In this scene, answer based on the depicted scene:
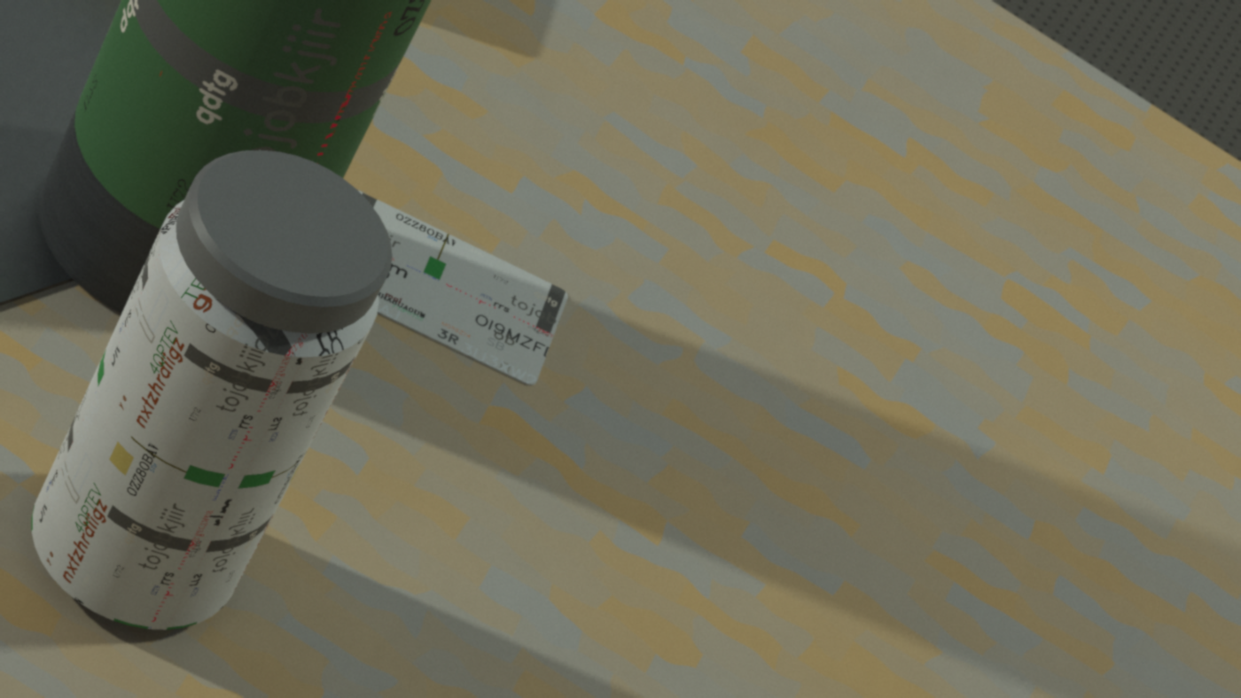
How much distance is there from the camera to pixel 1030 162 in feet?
4.96

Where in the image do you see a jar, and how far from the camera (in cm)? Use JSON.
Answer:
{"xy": [211, 389], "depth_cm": 108.0}

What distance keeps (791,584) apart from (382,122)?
228 millimetres

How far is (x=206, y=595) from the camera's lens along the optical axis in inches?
45.16

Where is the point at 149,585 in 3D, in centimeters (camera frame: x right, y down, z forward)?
(-13.9, 7.0, 113.4)

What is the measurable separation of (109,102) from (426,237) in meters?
0.16

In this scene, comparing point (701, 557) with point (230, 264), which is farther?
point (701, 557)

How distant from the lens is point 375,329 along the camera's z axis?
1.29 m

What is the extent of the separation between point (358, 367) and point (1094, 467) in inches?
11.36

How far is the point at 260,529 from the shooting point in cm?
113.9

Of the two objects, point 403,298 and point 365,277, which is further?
point 403,298

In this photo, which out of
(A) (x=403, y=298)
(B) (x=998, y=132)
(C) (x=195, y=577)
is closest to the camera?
(C) (x=195, y=577)

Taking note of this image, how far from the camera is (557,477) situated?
127.5 centimetres

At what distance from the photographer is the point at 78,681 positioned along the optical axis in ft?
3.71

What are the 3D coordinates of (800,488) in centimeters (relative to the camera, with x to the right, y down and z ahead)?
(6.2, 4.8, 132.1)

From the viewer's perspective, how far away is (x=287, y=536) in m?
1.21

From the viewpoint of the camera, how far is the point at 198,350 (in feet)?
3.52

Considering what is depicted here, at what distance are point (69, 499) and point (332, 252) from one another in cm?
12.1
